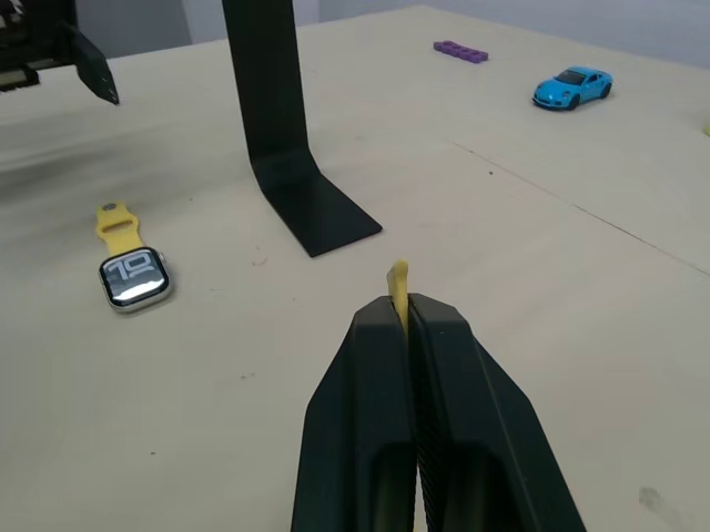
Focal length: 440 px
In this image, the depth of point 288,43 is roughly 29.6 cm.
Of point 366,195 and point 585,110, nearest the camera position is point 366,195.
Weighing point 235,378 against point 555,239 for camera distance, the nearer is point 235,378.
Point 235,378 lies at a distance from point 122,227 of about 16.3 cm.
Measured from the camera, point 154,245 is 28.9 cm away.
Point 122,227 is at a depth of 30.3 cm.
